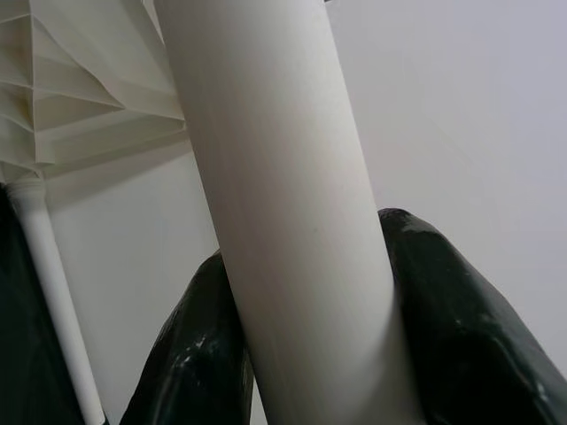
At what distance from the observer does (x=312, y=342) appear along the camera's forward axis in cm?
6.1

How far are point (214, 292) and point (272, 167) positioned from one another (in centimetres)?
2.6

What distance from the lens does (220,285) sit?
6.9 cm

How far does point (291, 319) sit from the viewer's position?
6.1 cm

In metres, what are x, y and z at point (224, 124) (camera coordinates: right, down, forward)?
(-0.010, -0.015, 0.062)

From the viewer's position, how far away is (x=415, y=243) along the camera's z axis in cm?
6.7

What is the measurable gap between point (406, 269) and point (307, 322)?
0.066ft

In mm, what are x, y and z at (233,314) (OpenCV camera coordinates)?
(-9, 20, 66)

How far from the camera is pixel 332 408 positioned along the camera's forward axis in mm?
62

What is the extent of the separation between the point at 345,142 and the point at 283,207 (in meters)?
0.02

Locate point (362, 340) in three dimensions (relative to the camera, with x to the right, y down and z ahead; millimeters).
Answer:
(14, 23, 61)

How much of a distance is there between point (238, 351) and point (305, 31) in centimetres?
5.8

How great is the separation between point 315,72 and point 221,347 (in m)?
0.05

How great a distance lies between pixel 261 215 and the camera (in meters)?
0.06

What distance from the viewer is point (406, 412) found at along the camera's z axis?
6.2 centimetres

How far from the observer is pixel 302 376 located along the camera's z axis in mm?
63

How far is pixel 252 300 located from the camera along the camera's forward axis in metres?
0.06
